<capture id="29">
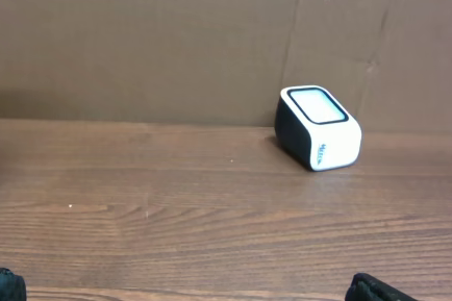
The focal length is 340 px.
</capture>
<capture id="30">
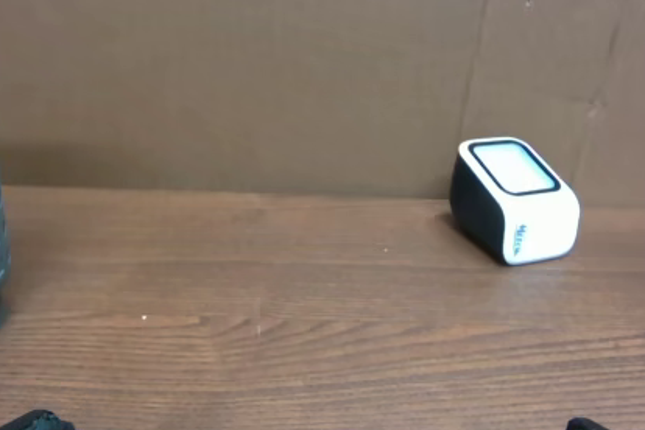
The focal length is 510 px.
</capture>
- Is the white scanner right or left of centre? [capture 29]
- right
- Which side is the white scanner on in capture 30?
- right
